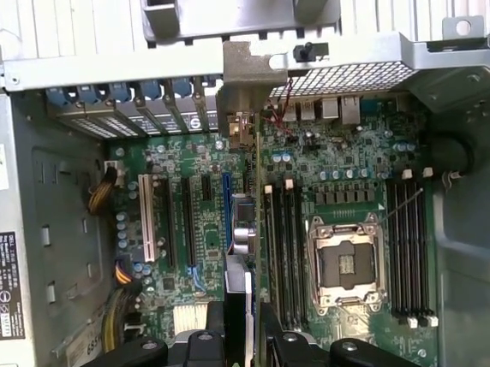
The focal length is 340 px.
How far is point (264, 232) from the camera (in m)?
0.336
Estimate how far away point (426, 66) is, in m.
0.200
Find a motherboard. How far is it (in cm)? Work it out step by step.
Position in the image: (348, 269)
Edge pixels: (116, 249), (432, 231)
Size in pixels = √((432 - 116)² + (249 - 231)²) = 317 px
Actual size ≈ 32.0 cm
Distance from the camera = focal length · actual size / size in pixels = 340 · 32.0 / 317 = 34.3 cm
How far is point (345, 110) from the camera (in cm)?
30.5
